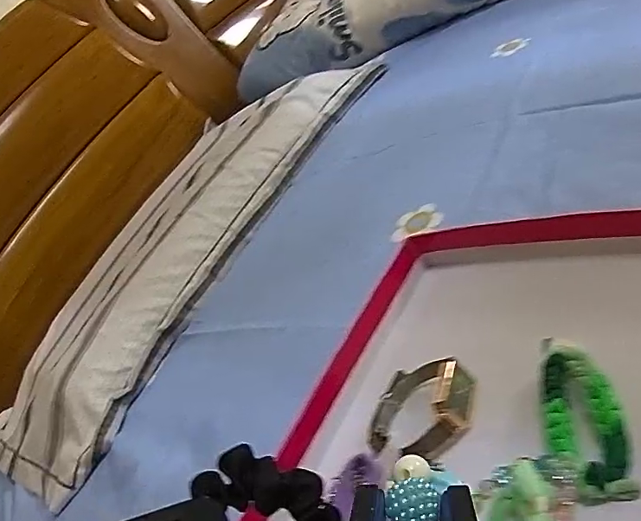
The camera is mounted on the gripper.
Query: Where along the depth axis is pixel column 344, row 132, counting from the camera (millimeters)? Number only.
Result: 699
Query: Report the depth value at pixel column 503, row 83. (Unit: millimeters) Number only.
Result: 522
Query: Does pixel column 34, row 438 lie farther from the camera than pixel column 513, row 254? True or false?
Result: true
